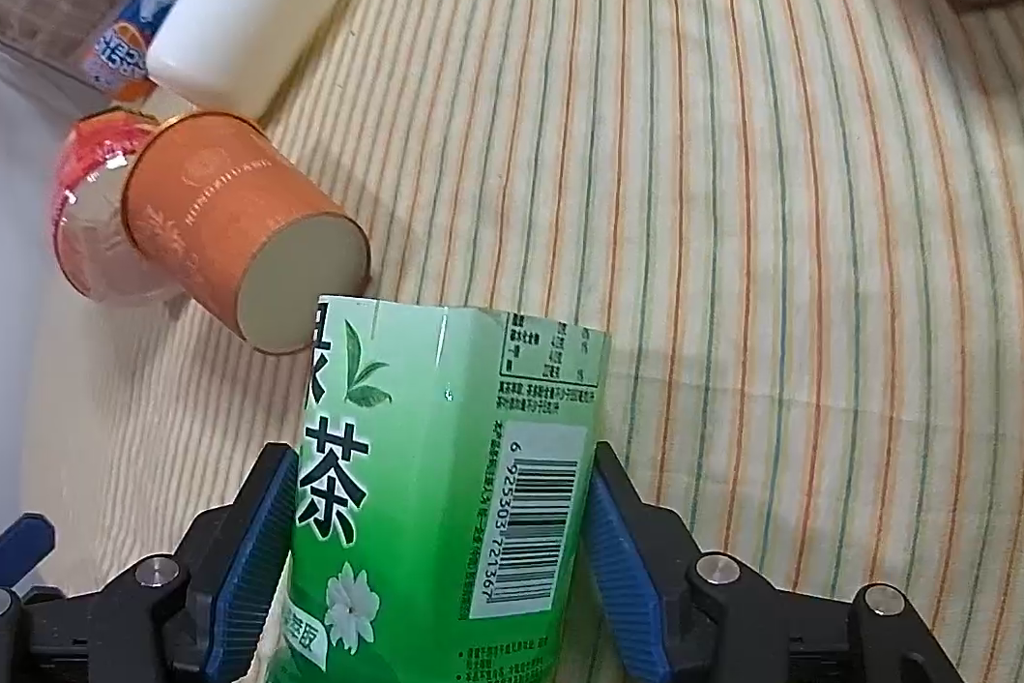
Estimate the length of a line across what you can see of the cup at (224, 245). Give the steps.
Real size ≈ 5.3 cm
Opposite edges: (184, 287), (298, 169)
Size in the image = √((298 − 184)² + (287 − 169)²) = 164 px
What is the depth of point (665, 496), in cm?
12.5
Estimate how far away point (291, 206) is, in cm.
17.0
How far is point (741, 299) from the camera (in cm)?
12.7
